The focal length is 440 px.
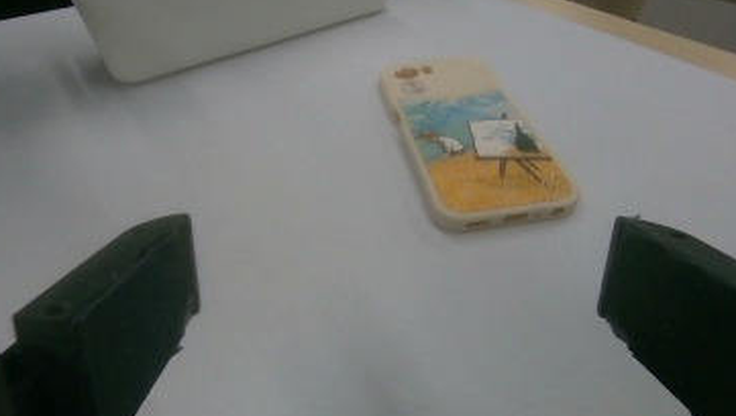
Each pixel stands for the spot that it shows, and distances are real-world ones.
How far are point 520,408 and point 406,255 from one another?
8.4 cm

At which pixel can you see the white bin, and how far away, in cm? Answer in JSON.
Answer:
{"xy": [219, 5], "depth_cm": 33.9}

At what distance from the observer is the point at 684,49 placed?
16.17 inches

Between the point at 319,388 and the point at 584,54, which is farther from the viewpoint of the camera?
the point at 584,54

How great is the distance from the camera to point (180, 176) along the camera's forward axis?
268 mm

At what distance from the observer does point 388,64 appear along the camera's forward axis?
0.36 metres

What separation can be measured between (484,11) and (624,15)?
1.88 metres

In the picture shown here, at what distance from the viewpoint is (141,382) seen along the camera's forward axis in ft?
0.23

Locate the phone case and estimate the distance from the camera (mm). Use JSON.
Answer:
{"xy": [480, 145], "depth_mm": 260}

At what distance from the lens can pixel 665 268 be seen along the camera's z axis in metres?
0.08

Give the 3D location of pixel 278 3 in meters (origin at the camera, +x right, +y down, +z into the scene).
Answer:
(-0.075, -0.171, 0.365)

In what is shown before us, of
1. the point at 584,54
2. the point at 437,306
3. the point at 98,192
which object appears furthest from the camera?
the point at 584,54

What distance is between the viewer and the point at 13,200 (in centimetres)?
25.4

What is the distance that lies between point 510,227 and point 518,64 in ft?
0.60

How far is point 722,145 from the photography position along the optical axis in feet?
0.92

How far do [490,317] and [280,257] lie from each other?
4.09 inches

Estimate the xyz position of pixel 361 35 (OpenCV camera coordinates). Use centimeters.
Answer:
(-0.6, -15.8, 40.2)

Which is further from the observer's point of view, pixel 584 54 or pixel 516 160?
pixel 584 54

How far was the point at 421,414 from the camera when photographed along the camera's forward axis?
0.17 metres
